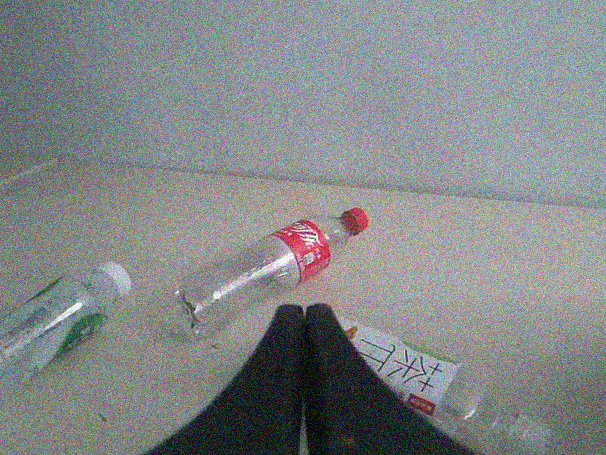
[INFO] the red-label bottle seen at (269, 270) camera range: 47.8 centimetres
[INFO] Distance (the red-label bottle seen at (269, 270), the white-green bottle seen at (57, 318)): 19.9 centimetres
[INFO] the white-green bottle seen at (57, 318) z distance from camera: 42.5 centimetres
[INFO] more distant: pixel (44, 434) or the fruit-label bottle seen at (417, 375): pixel (44, 434)
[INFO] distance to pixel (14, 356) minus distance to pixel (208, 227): -27.0 centimetres
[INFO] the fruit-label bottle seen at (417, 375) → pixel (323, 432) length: 25.7 centimetres
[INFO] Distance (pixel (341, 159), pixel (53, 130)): 63.3 centimetres
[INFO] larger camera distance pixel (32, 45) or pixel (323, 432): pixel (32, 45)
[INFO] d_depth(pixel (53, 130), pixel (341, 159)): 24.5 centimetres
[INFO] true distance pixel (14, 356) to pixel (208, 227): 30.7 centimetres
